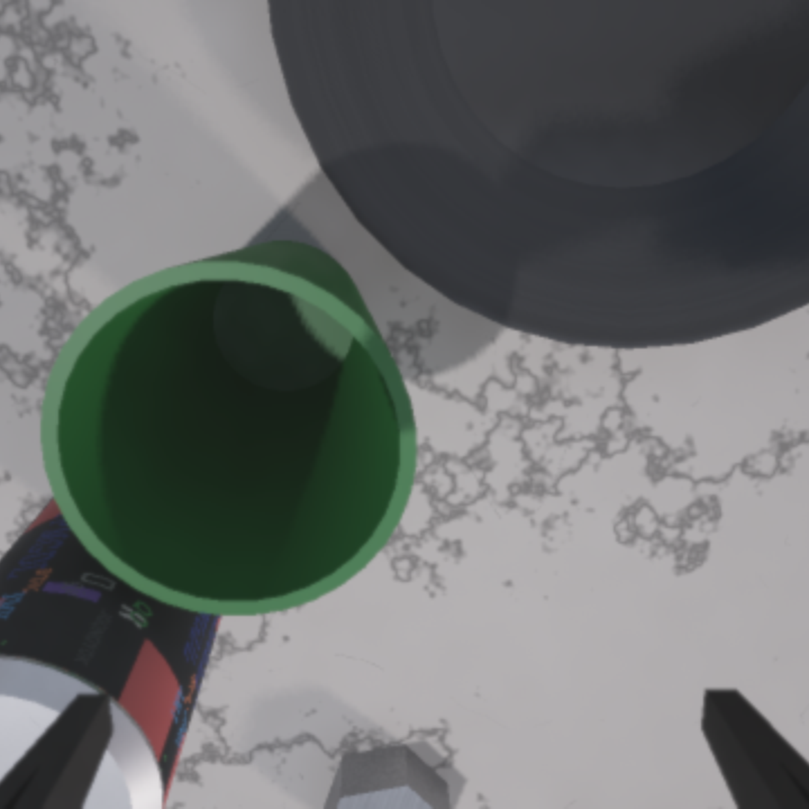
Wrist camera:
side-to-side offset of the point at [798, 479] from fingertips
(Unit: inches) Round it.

right: 5 inches

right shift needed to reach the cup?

nope

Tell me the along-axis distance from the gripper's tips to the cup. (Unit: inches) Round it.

5 inches

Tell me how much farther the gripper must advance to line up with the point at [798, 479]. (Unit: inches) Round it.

7 inches

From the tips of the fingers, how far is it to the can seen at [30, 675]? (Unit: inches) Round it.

3 inches

